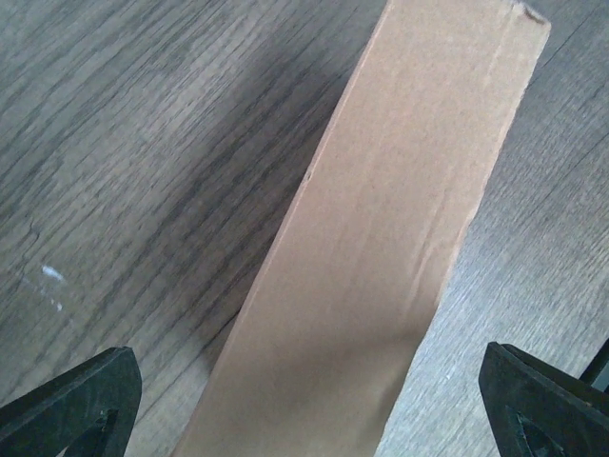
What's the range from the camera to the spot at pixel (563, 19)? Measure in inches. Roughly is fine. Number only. 9
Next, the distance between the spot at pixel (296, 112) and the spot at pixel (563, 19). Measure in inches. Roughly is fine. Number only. 7
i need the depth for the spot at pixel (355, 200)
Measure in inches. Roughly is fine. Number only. 4
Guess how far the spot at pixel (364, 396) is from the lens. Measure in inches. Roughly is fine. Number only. 4
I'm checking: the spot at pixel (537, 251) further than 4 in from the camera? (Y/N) Y
